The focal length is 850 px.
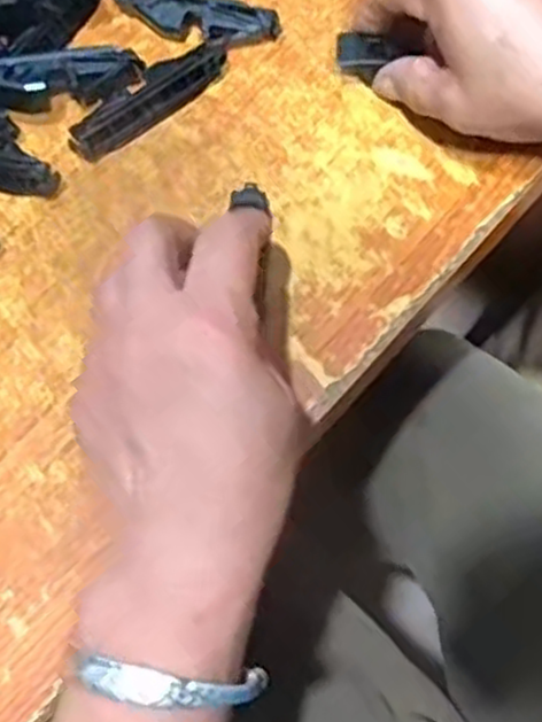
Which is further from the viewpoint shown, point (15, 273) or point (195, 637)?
point (15, 273)

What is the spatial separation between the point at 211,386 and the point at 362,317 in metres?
0.11

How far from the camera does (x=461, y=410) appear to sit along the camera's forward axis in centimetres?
51.9

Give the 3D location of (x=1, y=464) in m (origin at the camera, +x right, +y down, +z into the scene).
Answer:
(-0.113, 0.044, 0.363)

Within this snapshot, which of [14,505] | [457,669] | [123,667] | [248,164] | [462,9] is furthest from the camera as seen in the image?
[457,669]

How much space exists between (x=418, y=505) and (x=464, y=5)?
29.8 cm

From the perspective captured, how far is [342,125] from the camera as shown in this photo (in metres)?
0.40

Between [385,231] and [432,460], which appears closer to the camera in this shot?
[385,231]

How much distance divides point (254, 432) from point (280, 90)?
0.20 meters

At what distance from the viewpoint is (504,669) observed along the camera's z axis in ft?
1.53

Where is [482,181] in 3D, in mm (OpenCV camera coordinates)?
(95, -80, 376)

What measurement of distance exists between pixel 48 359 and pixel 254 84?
16.2 centimetres

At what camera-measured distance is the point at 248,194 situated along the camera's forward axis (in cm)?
38.1

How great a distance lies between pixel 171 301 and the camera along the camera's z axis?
28.9 cm

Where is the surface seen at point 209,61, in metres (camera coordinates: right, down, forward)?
(-0.028, -0.140, 0.402)

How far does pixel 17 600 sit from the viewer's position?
0.34m

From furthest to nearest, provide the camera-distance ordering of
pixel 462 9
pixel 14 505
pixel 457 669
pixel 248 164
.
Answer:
pixel 457 669 → pixel 248 164 → pixel 14 505 → pixel 462 9

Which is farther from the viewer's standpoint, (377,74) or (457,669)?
(457,669)

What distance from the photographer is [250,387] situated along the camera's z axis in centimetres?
28.1

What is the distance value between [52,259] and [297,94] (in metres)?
0.14

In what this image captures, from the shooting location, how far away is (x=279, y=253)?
38.0cm

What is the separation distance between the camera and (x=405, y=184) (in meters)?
0.38

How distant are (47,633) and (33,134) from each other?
22.9 centimetres
